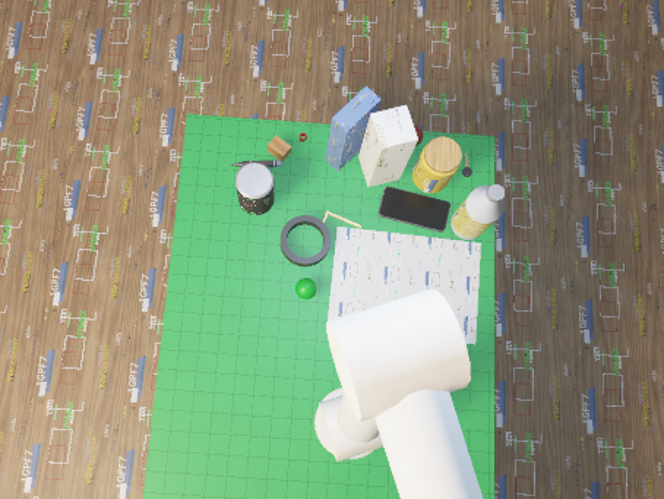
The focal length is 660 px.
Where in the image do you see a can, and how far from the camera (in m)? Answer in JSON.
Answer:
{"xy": [255, 188], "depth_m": 1.255}

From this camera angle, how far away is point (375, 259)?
4.429ft

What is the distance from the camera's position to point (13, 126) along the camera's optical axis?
2042mm

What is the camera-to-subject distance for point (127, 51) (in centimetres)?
213.8

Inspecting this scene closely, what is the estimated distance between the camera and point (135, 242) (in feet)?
6.477

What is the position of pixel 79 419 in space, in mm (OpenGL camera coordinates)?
(-717, -482, -1827)

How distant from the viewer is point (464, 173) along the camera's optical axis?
1411 mm

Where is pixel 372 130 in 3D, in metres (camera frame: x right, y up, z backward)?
(0.074, 0.219, -1.238)

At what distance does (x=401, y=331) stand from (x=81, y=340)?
1519 mm

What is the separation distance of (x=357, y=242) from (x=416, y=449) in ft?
2.536

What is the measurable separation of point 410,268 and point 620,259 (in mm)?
1027

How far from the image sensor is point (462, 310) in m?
1.336

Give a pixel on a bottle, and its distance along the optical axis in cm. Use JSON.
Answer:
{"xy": [478, 211], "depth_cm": 124.3}

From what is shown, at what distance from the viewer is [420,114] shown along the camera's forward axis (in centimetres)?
215.6

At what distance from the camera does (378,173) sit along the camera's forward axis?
4.341 ft
